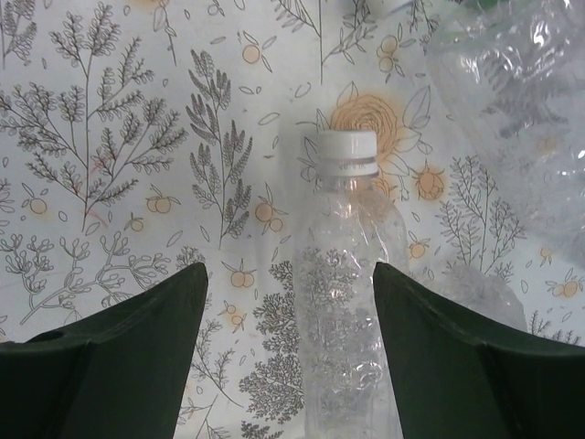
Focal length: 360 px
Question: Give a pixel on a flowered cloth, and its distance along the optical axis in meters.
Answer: (110, 137), 0.20 metres

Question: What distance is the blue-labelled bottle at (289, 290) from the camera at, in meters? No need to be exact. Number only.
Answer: No blue-labelled bottle in view

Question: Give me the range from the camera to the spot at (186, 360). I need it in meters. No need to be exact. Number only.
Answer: 0.12

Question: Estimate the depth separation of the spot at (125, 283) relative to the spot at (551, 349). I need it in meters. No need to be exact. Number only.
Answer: 0.16

